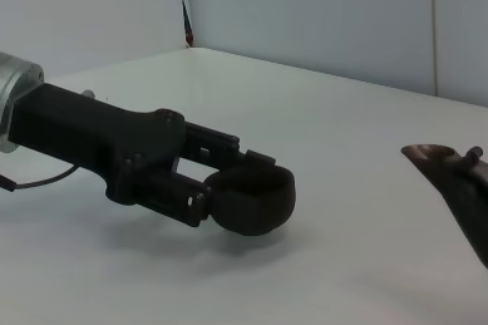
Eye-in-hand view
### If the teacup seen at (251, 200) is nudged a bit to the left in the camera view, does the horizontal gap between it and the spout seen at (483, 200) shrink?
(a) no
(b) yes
(a) no

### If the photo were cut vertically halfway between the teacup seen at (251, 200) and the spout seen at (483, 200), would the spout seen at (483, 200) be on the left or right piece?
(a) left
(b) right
(b) right

